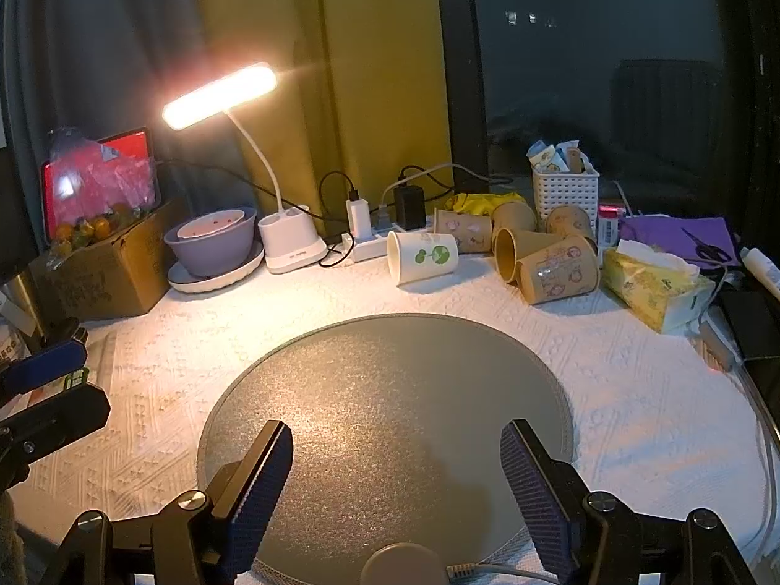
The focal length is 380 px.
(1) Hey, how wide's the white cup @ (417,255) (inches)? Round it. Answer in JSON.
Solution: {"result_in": 2}
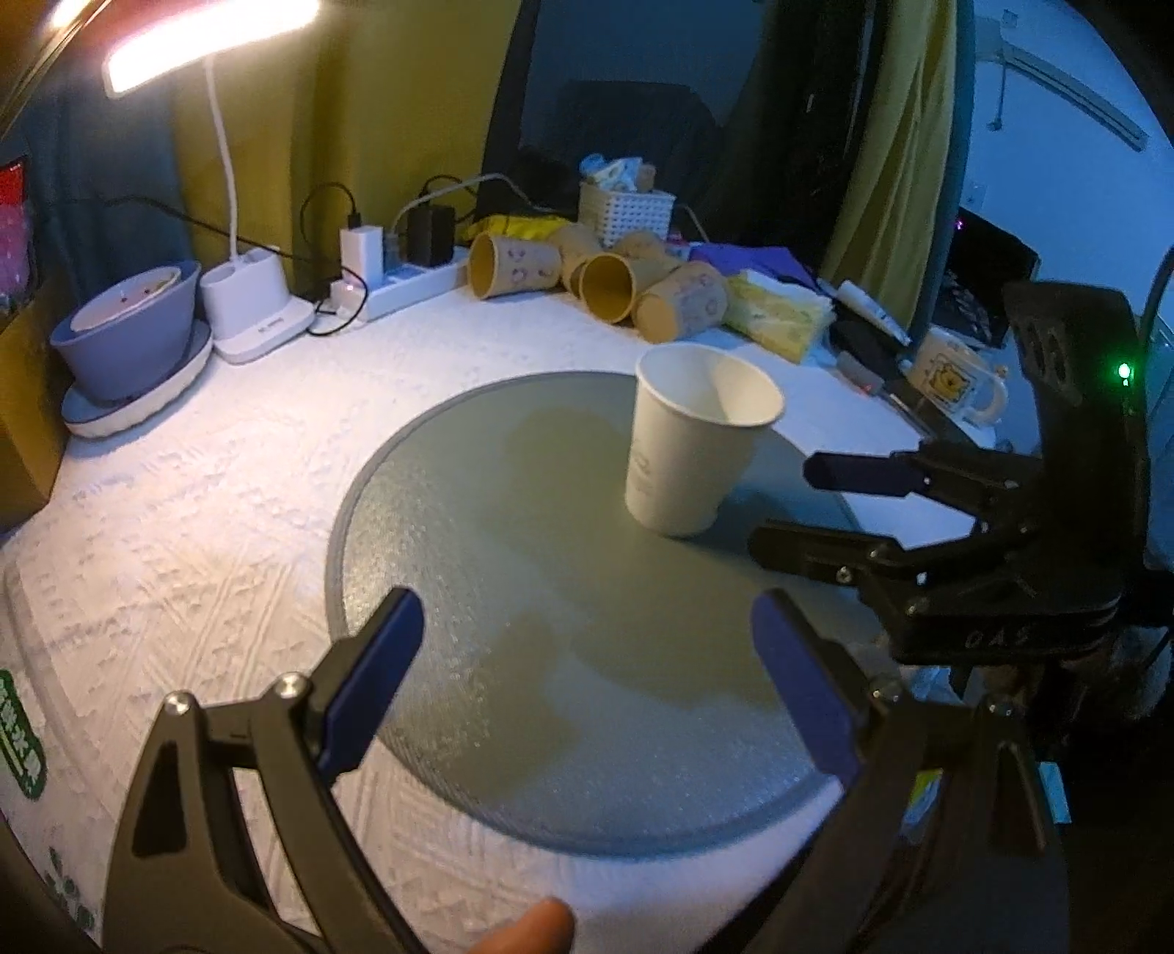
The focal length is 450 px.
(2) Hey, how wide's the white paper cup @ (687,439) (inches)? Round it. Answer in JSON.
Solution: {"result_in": 2}
